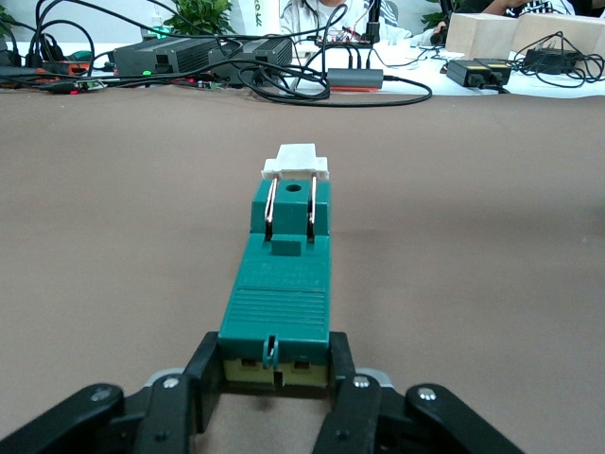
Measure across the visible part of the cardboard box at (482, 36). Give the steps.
Real span ≈ 16.3 cm
Edge pixels: (448, 31), (512, 42)
Apparent span = sqrt((512 - 448)^2 + (42 - 31)^2) = 65 px
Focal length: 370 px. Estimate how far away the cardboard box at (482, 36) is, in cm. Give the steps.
Distance = focal length * real span / apparent span = 370 * 16.3 / 65 = 92.8 cm
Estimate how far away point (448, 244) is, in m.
0.24
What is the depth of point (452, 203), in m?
0.28
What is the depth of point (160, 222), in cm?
26.3
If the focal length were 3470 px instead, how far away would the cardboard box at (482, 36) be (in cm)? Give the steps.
Distance = focal length * real span / apparent span = 3470 * 16.3 / 65 = 870.2 cm
